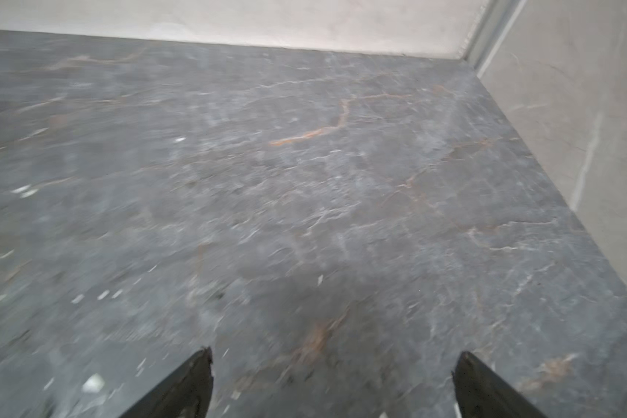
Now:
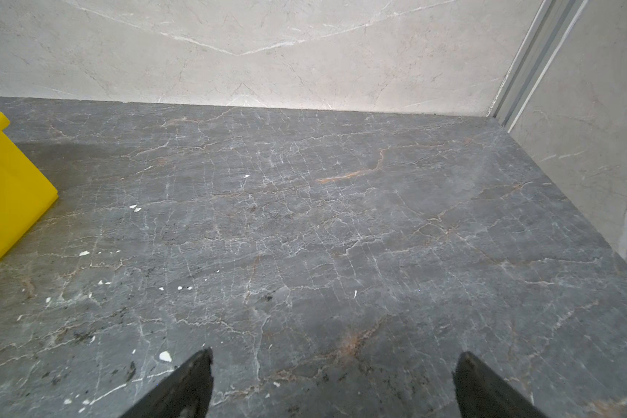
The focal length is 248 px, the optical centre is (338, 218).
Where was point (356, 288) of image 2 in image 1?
[320, 273]
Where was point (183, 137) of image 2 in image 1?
[86, 85]
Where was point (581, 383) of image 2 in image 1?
[536, 346]
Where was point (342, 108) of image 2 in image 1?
[296, 45]
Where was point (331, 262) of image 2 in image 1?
[291, 244]
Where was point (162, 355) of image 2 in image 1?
[88, 385]
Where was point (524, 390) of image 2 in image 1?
[487, 361]
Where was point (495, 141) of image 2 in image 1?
[466, 90]
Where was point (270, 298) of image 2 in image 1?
[221, 296]
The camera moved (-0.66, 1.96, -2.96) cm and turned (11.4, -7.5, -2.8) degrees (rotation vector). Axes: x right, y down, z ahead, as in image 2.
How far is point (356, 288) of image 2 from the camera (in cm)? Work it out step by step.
Match in image 1: (320, 273)
Lens distortion: small
Without the rotation = (320, 273) rotated by (-11.4, 7.5, 2.8) degrees = (348, 328)
Parallax in y = 328 - 288 = 40 px
Pixels from centre = 328 - 218 = 110 px
Depth = (focal length * move down - pixels from centre * move ahead) / parallax = (248 * 1.96 - 110 * (-2.96)) / 40 = (486.08 - (-325.6)) / 40 = 811.68 / 40 = 20.3 cm
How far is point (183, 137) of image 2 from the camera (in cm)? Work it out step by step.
Match in image 1: (86, 85)
Lens distortion: small, but non-square pixels can throw off triangulation
Depth: about 32.4 cm
